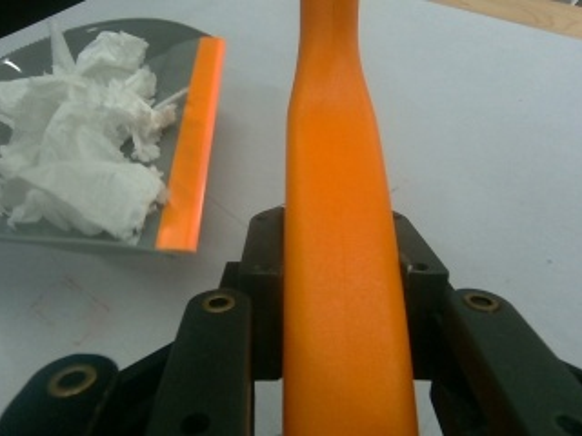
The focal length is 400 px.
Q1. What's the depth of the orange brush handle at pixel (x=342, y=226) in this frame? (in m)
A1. ~0.082 m.

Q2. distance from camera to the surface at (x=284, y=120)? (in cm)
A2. ~29.4 cm.

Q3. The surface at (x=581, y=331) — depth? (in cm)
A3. ~18.0 cm.

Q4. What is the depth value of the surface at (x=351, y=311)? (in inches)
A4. ~2.9 in.

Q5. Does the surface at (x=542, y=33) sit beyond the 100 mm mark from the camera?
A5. Yes.

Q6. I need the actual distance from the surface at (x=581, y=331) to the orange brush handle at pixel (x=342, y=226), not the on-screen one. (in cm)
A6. ~16.5 cm.

